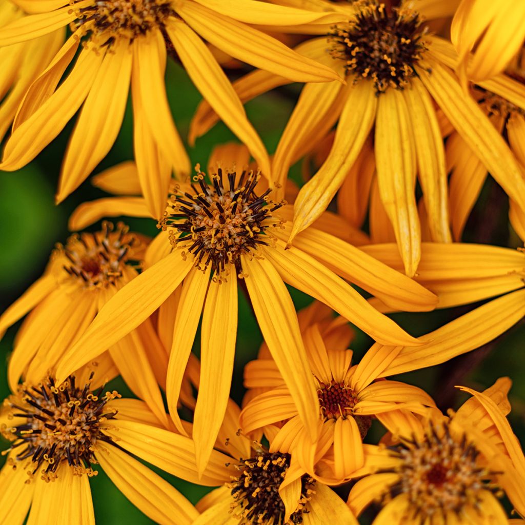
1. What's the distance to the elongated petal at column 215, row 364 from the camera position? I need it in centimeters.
Estimated at 21.2 cm.
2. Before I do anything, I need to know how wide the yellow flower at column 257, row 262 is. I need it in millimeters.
75 mm wide.
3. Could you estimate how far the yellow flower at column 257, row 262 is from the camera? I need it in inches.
Somewhere near 8.7 in.
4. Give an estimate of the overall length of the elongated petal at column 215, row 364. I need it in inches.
That's around 1.6 in.
